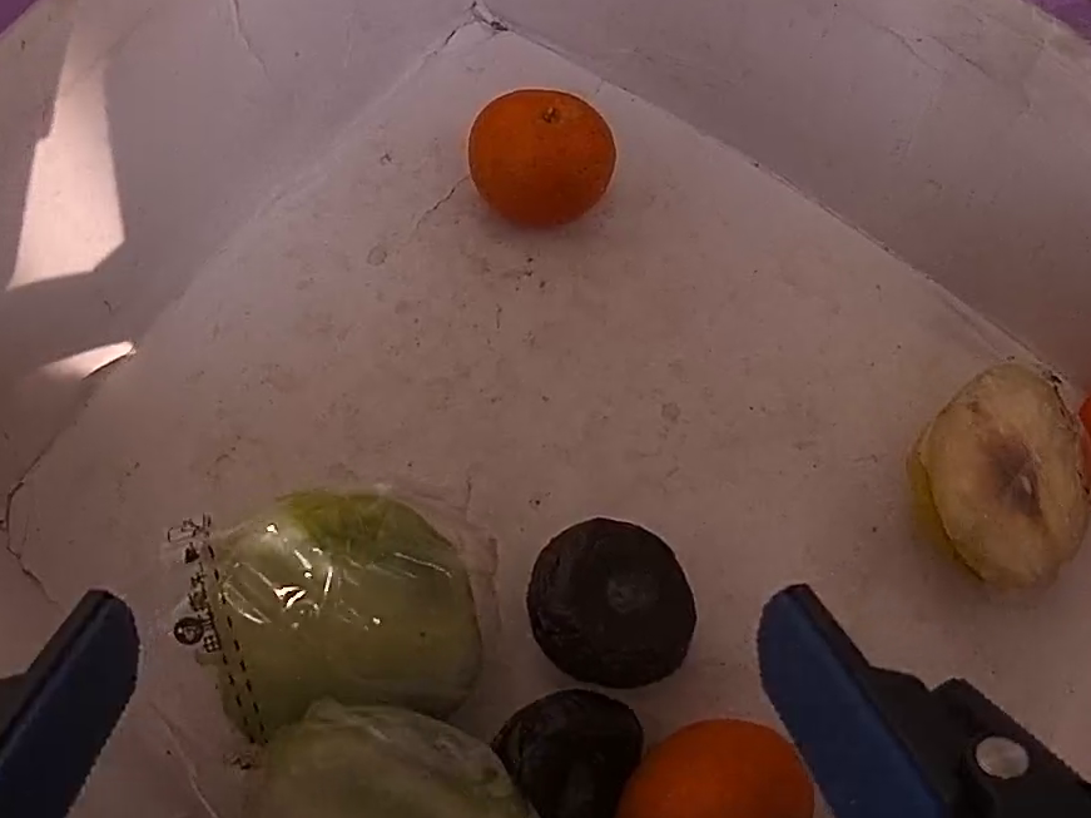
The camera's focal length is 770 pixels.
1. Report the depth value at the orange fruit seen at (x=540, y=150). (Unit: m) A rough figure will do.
0.20 meters
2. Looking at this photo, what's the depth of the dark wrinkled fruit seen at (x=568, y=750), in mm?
146 millimeters
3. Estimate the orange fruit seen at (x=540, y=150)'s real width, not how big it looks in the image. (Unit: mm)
41 millimeters
